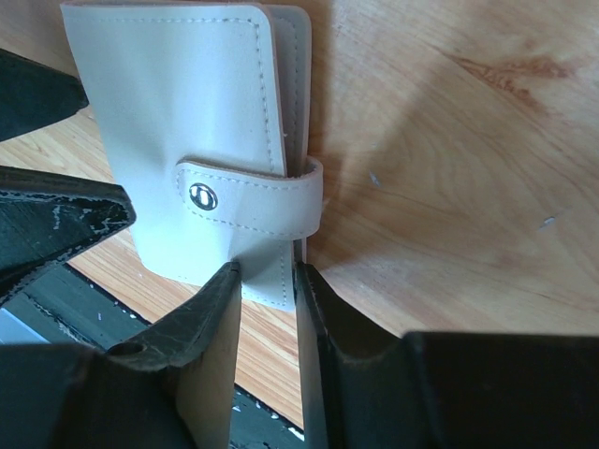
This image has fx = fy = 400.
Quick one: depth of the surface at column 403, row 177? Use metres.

Approximately 0.118 m

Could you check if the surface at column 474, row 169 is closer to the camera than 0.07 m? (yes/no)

No

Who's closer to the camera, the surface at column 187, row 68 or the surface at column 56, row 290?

The surface at column 187, row 68

